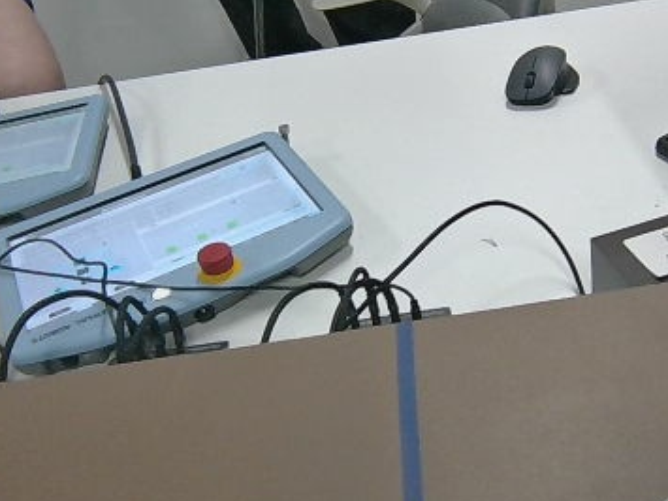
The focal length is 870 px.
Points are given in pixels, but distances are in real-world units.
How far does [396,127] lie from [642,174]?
0.281 meters

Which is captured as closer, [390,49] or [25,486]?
[25,486]

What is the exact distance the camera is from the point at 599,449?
1.396ft

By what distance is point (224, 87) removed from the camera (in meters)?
1.113

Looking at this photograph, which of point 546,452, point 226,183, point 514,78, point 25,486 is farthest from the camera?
point 514,78

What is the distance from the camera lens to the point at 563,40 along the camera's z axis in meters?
1.045

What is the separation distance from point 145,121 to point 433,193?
41.8 cm

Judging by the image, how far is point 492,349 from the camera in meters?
0.496

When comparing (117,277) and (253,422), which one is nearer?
(253,422)

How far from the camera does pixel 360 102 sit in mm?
1010

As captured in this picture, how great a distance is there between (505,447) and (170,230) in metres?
0.452

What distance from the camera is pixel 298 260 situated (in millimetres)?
740

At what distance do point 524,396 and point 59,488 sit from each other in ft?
0.822

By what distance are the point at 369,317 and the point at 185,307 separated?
148 mm

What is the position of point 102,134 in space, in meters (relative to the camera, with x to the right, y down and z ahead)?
(-0.263, -0.133, 1.029)

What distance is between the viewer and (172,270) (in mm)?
754

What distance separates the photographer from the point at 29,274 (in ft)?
2.611

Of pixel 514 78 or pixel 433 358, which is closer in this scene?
pixel 433 358

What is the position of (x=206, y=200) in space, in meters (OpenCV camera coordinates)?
(-0.120, -0.047, 0.838)

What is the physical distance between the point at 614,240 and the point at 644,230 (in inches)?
0.94

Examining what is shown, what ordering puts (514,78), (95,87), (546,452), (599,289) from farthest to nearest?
(95,87)
(514,78)
(599,289)
(546,452)

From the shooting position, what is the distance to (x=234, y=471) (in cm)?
46.5

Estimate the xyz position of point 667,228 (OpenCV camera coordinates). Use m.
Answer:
(0.240, -0.015, 0.608)
